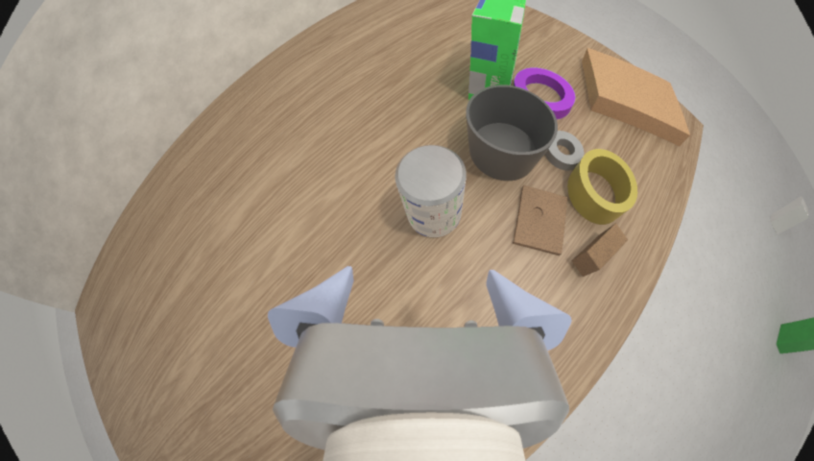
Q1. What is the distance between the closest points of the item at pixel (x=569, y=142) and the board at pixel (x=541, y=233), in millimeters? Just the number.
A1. 51

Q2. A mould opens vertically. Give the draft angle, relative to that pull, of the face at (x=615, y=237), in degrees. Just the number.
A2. 90

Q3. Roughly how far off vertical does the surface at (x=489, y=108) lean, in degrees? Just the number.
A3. 7

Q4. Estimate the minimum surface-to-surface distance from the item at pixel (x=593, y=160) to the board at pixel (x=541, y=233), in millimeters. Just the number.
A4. 9

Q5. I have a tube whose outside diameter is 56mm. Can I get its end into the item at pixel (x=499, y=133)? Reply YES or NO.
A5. YES

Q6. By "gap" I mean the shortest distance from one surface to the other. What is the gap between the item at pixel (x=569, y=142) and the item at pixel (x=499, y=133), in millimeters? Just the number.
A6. 13

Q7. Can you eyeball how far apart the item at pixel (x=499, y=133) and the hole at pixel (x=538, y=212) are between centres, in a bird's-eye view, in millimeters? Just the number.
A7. 112

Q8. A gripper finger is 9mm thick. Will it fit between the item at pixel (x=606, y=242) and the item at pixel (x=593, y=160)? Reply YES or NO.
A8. YES

